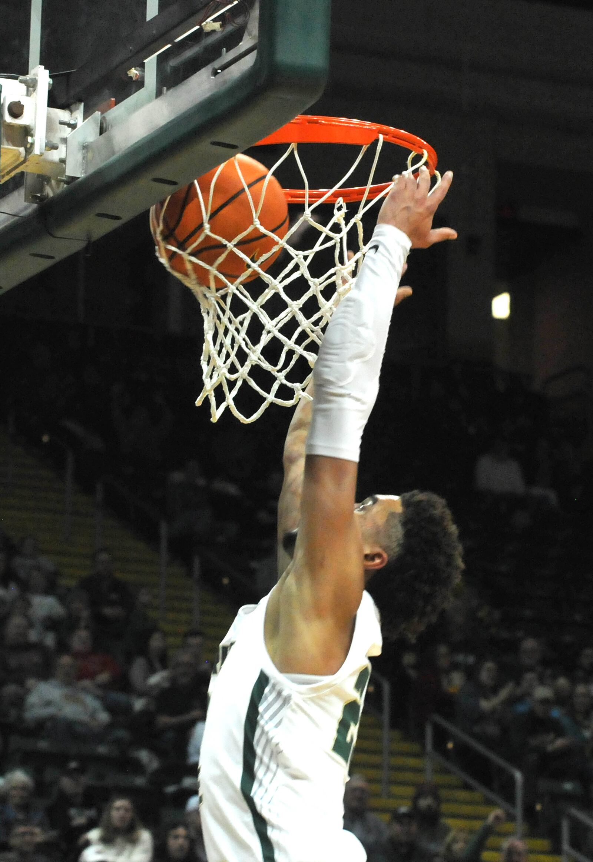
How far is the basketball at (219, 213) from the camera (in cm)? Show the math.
Endpoints: (161, 257), (279, 184)
Physical size ≈ 31.2 cm
Size in the image = √((279 − 161)² + (257 − 184)²) = 139 px
Focal length ≈ 2650 px
Distance = focal length × physical size ÷ size in the image = 2650 × 31.2 ÷ 139 = 594.8 cm
